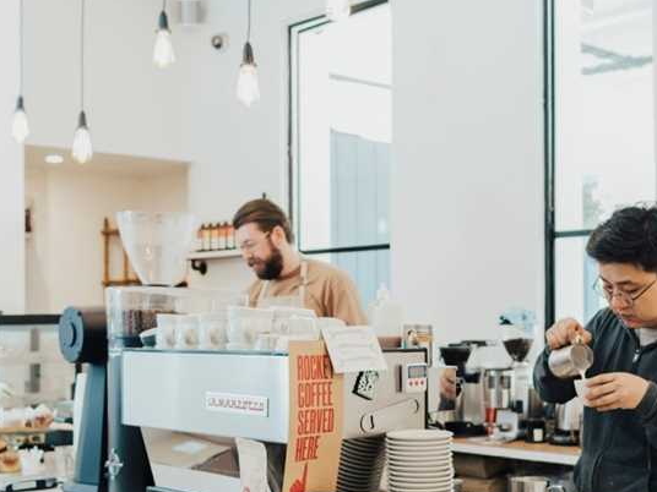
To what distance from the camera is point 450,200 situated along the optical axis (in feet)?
17.3

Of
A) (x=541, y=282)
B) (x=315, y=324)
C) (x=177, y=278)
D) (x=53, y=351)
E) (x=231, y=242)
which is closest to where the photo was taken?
(x=315, y=324)

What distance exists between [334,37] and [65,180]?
237cm

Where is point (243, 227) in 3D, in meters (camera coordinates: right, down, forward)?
(-0.37, -0.08, 4.23)

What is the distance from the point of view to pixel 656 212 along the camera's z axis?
2.21 meters

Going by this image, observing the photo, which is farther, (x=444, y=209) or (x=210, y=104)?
(x=210, y=104)

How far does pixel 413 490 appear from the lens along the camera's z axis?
1.96 metres

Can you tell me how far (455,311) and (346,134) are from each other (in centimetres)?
155

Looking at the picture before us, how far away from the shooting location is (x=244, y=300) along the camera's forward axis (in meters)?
3.02

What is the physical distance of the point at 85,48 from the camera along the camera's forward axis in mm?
6590

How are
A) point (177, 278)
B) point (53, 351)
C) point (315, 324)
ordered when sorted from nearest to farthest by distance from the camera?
1. point (315, 324)
2. point (177, 278)
3. point (53, 351)

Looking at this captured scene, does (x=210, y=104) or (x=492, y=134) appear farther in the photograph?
(x=210, y=104)

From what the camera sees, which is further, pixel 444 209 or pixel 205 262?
pixel 205 262

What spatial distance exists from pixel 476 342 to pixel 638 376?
224 cm

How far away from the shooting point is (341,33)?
627 centimetres

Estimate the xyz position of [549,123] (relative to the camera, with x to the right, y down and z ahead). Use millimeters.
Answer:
(1097, -609, 4904)

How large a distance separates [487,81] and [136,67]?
9.20 ft

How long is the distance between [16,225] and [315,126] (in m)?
2.26

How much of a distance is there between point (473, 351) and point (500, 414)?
367 millimetres

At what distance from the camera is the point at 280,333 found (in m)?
2.12

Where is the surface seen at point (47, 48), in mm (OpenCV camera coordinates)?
(-1811, -1272, 6392)

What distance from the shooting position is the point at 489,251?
16.6 feet

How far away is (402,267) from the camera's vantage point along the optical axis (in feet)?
18.1
